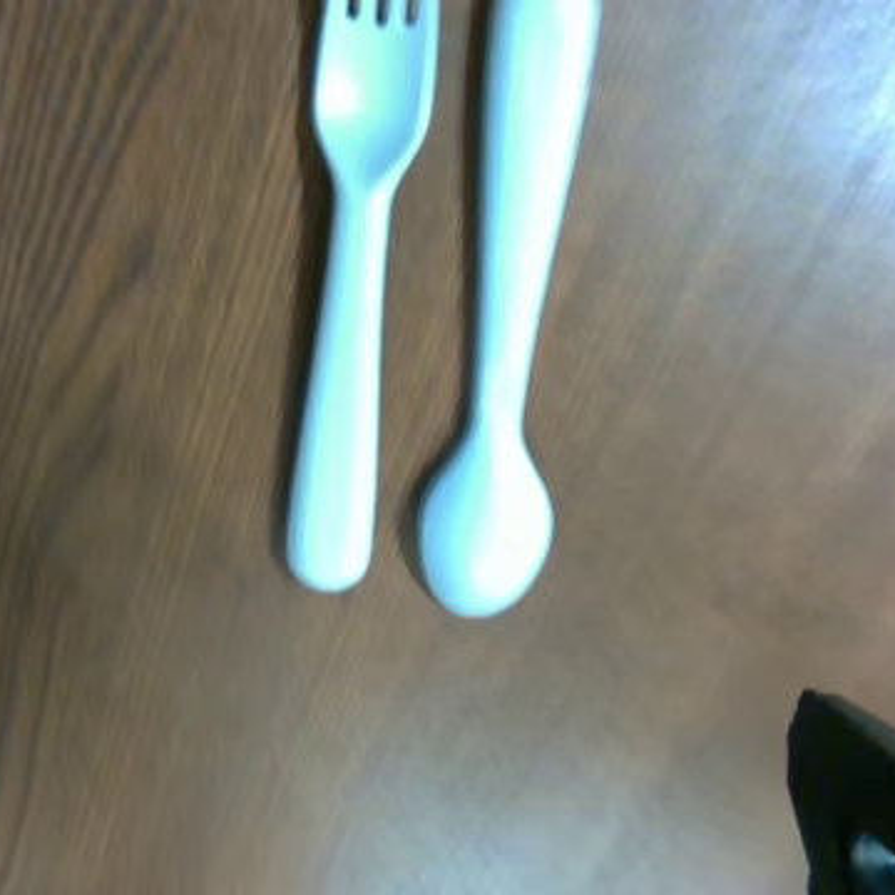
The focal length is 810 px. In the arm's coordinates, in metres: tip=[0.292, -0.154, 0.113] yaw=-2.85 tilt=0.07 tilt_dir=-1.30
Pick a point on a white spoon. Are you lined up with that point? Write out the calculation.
White spoon: pixel (491, 508)
Where the gripper would land: (360, 429)
Offset right in the image ~ 0.034 m
Offset up in the image ~ -0.022 m
Image right, in the arm's axes = (cos(yaw), sin(yaw)) = (cos(-2.85), sin(-2.85)) = (-0.958, -0.287)
Image up, in the arm's axes = (-sin(yaw), cos(yaw)) = (0.287, -0.958)
Move = offset right * image right + offset up * image up = 0.034 * (-0.958, -0.287) + (-0.022) * (0.287, -0.958) = (-0.039, 0.011) m
New position = tip + move = (0.292, -0.154) + (-0.039, 0.011) = (0.253, -0.143) m
Length of the move = sqrt((-0.039)**2 + 0.011**2) = 0.041 m
Lined up (within 0.02 m)? 0.041 >= 0.02, so no
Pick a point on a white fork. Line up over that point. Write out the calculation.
White fork: pixel (379, 41)
Where the gripper would land: (360, 429)
Offset right in the image ~ 0.004 m
Offset up in the image ~ 0.086 m
Image right, in the arm's axes = (cos(yaw), sin(yaw)) = (cos(-2.85), sin(-2.85)) = (-0.958, -0.287)
Image up, in the arm's axes = (-sin(yaw), cos(yaw)) = (0.287, -0.958)
Move = offset right * image right + offset up * image up = 0.004 * (-0.958, -0.287) + 0.086 * (0.287, -0.958) = (0.021, -0.084) m
New position = tip + move = (0.292, -0.154) + (0.021, -0.084) = (0.313, -0.238) m
Length of the move = sqrt(0.021**2 + (-0.084)**2) = 0.087 m
Already lined up (within 0.02 m)? 0.087 >= 0.02, so no
